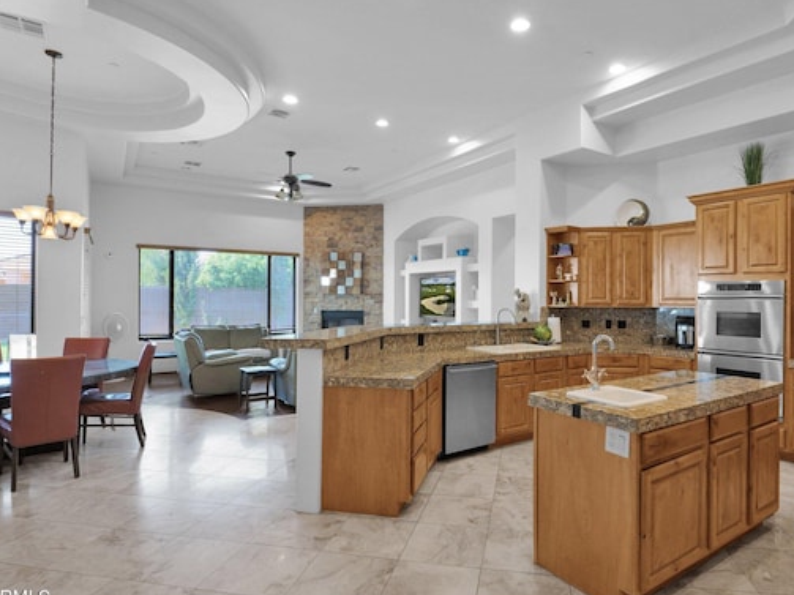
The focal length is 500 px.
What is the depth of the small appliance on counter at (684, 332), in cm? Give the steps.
Opposite edges: (684, 315), (684, 348)
True size: about 37.2 cm
Size in the image = 348 - 315 = 33 px
Depth = focal length * true size / size in the image = 500 * 37.2 / 33 = 563.6 cm
